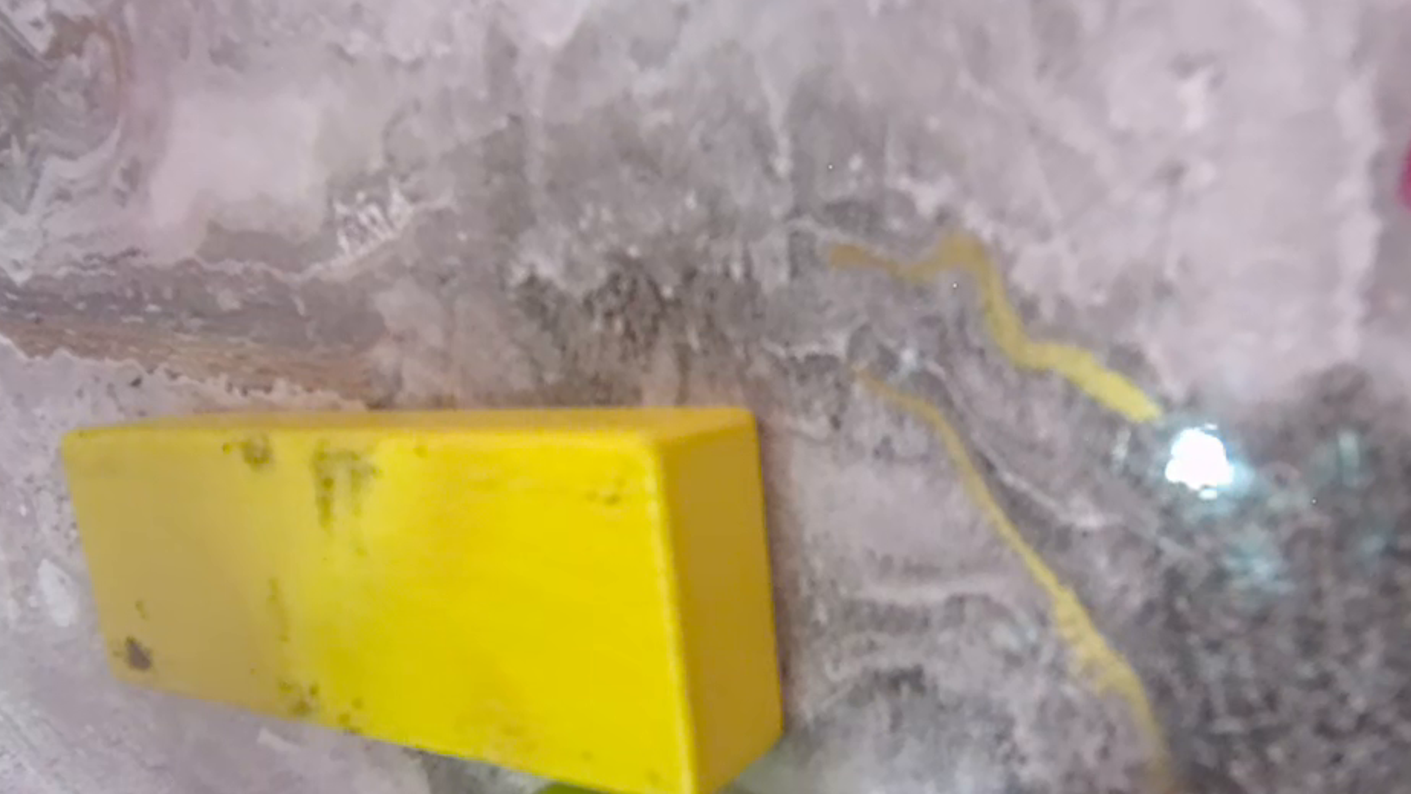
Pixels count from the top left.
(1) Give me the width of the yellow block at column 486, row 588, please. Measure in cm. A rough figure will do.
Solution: 3
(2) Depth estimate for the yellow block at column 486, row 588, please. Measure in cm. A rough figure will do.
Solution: 9
